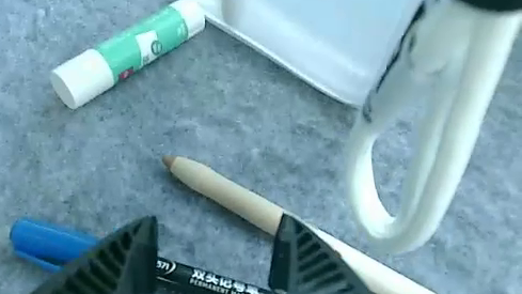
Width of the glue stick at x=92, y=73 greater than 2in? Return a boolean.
false

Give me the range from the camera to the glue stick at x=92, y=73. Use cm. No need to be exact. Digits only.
22

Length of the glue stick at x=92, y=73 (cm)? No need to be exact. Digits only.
8

